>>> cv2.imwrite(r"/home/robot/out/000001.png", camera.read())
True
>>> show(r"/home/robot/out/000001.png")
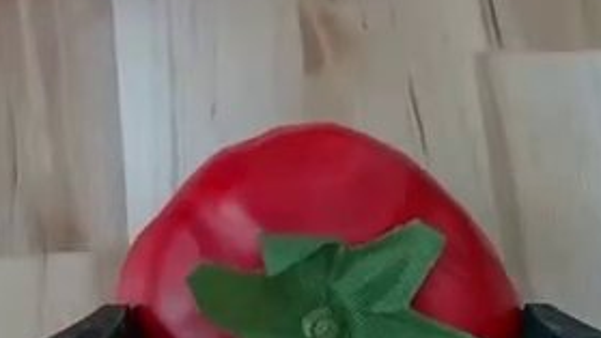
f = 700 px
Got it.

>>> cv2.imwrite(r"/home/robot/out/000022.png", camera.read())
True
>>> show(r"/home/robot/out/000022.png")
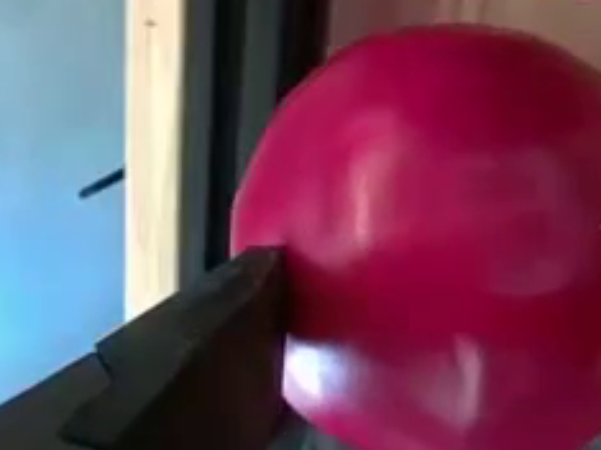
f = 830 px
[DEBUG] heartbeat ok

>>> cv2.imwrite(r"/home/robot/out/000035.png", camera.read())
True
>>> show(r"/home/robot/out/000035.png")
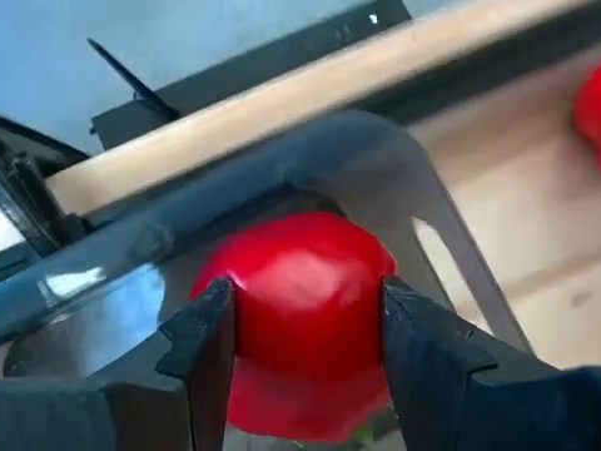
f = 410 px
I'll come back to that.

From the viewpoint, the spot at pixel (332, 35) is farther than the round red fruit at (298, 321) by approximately 421 mm.
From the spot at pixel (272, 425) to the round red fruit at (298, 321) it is 34 mm.
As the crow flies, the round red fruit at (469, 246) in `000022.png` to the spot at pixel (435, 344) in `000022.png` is 12 mm.
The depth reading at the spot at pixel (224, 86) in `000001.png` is 155 mm.
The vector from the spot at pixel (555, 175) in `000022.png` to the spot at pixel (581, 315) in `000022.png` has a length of 17 mm.
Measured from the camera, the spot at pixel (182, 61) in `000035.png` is 1000 mm away.
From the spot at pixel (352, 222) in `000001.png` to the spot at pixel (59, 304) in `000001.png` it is 71 mm.
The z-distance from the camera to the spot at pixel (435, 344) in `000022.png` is 96 mm.
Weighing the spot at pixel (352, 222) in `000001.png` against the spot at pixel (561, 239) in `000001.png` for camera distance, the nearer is the spot at pixel (352, 222) in `000001.png`.
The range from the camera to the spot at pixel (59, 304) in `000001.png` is 139 mm.
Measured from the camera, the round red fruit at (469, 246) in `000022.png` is 94 mm away.
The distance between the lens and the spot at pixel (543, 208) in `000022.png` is 94 mm.
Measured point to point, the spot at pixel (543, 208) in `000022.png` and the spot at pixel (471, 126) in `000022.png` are 13 mm apart.
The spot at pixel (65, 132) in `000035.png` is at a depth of 964 mm.
